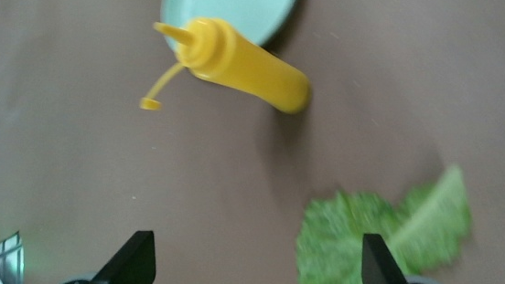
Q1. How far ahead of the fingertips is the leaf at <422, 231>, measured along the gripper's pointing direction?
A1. Around 0.095 meters to go.

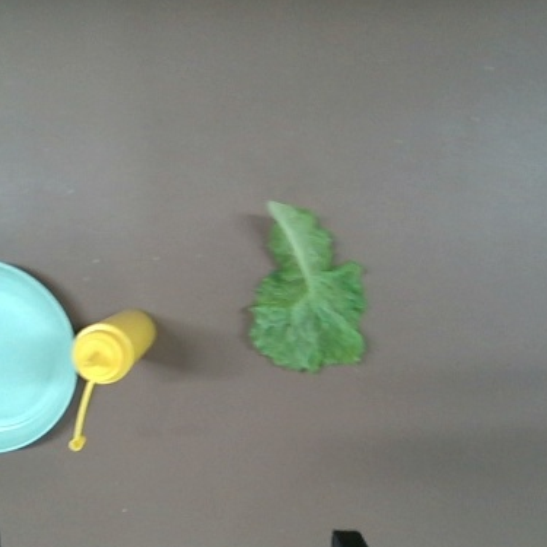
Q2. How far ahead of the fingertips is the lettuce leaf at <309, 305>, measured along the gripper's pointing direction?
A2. Around 0.383 meters to go.

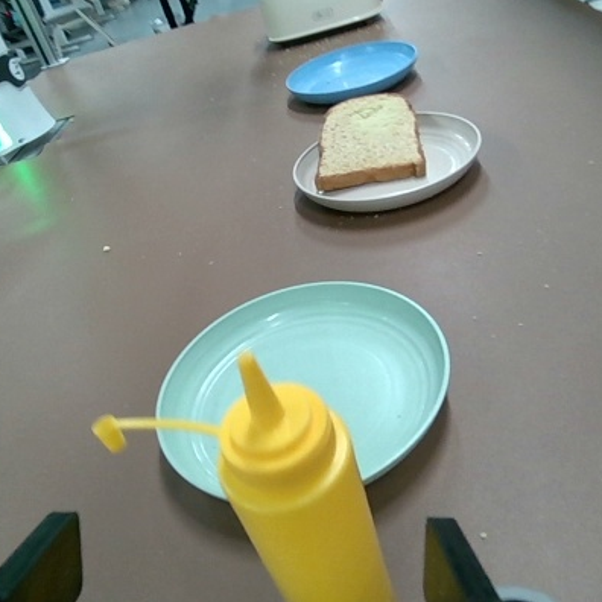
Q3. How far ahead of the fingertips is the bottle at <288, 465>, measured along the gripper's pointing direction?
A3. Around 0.018 meters to go.

